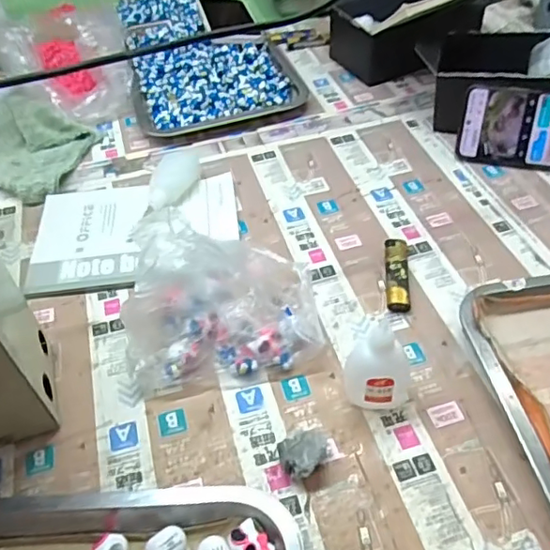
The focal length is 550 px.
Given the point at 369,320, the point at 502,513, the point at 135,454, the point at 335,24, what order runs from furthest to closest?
1. the point at 335,24
2. the point at 369,320
3. the point at 135,454
4. the point at 502,513

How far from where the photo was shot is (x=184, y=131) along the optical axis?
646 mm

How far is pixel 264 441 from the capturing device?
0.391 m

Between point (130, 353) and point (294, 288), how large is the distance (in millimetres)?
132

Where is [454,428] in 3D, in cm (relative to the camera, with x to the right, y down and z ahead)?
(12.8, 11.0, 39.3)

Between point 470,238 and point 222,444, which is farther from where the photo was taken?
point 470,238

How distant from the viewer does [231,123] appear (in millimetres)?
665

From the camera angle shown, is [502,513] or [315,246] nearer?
[502,513]

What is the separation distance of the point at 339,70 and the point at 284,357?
467 mm

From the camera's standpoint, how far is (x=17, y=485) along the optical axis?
377 millimetres

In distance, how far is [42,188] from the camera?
57.7 cm

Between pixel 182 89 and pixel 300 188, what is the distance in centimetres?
23.7

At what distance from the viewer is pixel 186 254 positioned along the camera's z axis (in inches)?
15.93

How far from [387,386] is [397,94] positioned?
1.436 ft

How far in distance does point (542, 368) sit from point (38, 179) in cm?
51.0

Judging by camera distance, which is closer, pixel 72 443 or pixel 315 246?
pixel 72 443

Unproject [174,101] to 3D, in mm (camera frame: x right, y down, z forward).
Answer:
(-125, -215, 684)

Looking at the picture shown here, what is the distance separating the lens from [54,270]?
50.6 cm

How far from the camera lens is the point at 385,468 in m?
0.374

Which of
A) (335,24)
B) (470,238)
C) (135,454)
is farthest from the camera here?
(335,24)

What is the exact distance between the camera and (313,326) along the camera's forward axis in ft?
1.369

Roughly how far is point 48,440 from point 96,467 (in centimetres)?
4.5

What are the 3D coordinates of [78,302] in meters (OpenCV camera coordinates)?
(-0.174, 0.025, 0.487)
